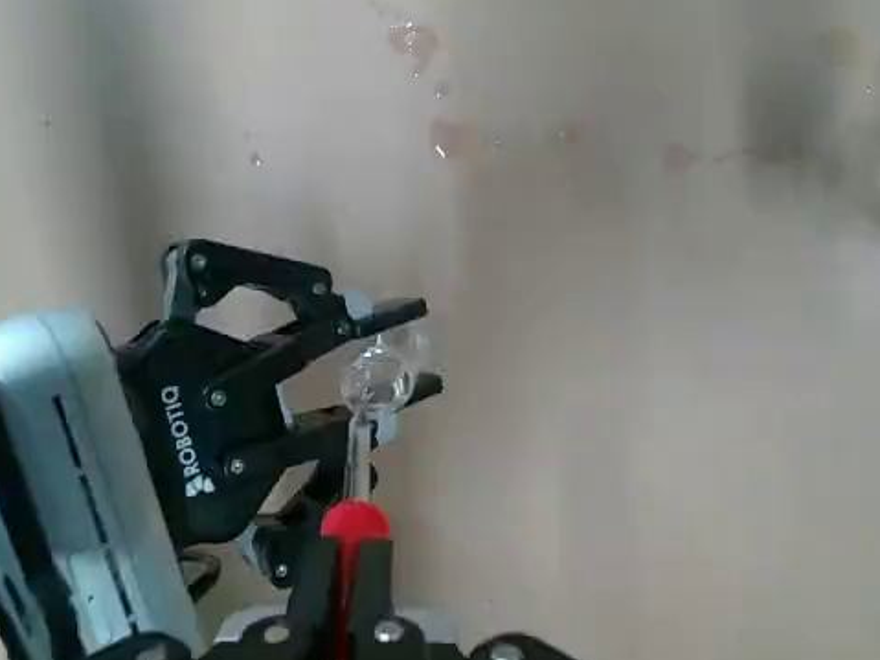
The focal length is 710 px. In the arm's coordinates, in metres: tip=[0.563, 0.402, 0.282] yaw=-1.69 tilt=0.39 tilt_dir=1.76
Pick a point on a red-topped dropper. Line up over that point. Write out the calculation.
Red-topped dropper: at (357, 524)
Going straight down, the gripper lands at: (558, 310)
Gap right in the picture ≈ 0.002 m
Gap up in the picture ≈ 0.011 m, after correcting for the viewing angle (in raw pixels, the point is below the landing spot)
Picture right, in the arm's axes = (cos(yaw), sin(yaw)) = (cos(-1.69), sin(-1.69)) = (-0.119, -0.993)
Picture up, in the arm's axes = (-sin(yaw), cos(yaw)) = (0.993, -0.119)
Move = gap right · picture right + gap up · picture up = 0.002 · (-0.119, -0.993) + 0.011 · (0.993, -0.119) = (0.011, -0.003) m
New position = tip + move = (0.563, 0.402) + (0.011, -0.003) = (0.574, 0.399) m
Distance to move = √(0.011² + (-0.003)²) = 0.011 m
Lined up to begin with (within 0.02 m)? 0.011 < 0.02, so yes
